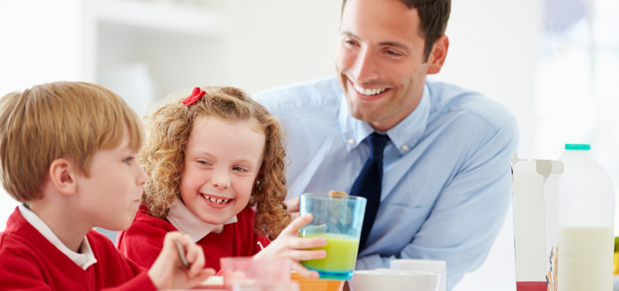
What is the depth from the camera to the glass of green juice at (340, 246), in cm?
163.1
